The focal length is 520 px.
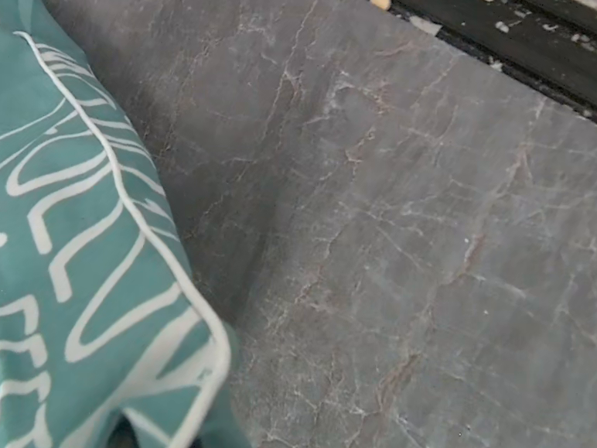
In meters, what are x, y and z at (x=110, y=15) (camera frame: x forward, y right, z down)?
(0.351, -0.137, -0.143)

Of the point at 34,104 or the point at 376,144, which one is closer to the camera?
the point at 34,104

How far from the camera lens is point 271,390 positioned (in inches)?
11.79

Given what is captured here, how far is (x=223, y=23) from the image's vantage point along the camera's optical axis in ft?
1.06

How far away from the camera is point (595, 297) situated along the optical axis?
10.51 inches

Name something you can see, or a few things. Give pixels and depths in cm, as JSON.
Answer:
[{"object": "black frame rail", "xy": [549, 29], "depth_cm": 32.4}]

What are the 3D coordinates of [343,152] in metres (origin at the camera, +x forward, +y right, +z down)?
(0.299, 0.021, -0.037)

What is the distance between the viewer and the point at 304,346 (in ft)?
0.97

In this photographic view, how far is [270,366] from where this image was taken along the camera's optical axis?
30.1 centimetres

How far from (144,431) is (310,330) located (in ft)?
0.70

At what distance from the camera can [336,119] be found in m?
0.30

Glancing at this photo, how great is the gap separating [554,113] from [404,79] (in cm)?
6.6

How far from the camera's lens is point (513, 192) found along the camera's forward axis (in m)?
0.28

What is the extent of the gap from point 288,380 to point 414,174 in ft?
0.39

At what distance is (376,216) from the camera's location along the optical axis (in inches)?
11.51

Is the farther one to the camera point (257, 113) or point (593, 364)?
point (257, 113)

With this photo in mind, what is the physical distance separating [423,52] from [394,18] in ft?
0.08

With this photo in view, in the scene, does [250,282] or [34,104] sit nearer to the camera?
[34,104]
